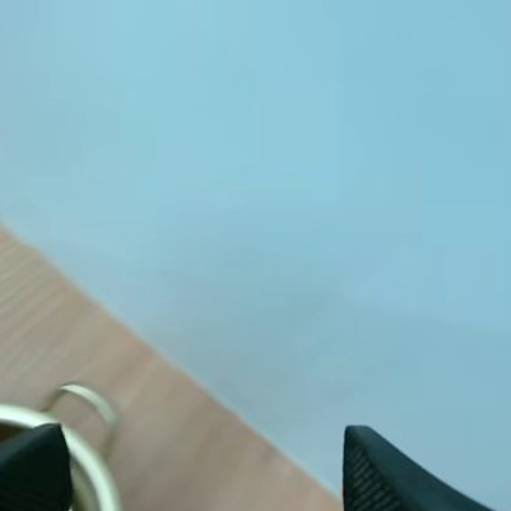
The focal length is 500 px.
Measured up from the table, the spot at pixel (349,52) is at 33 centimetres.
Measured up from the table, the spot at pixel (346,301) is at 21 centimetres.
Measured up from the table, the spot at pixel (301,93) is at 30 centimetres.
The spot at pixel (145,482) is 0 centimetres above the table.
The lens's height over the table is 42 centimetres.
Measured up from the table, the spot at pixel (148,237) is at 15 centimetres.
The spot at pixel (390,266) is 26 centimetres above the table.
